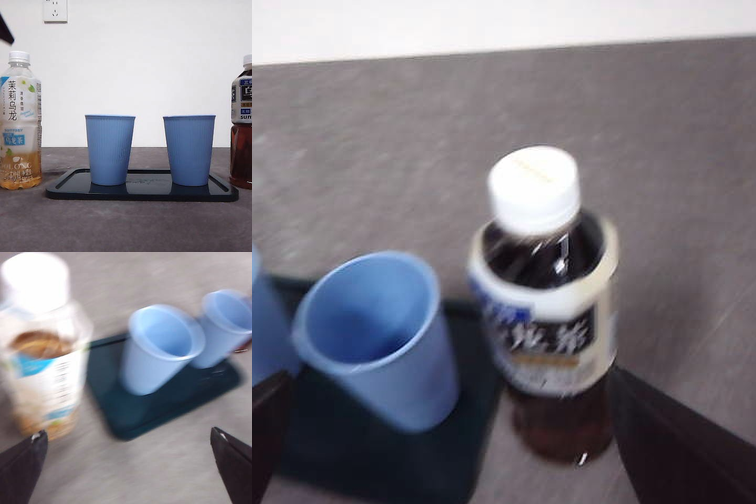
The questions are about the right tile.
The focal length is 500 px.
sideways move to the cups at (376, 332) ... 5 cm to the left
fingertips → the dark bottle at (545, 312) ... 8 cm
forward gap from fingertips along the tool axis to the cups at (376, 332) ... 20 cm
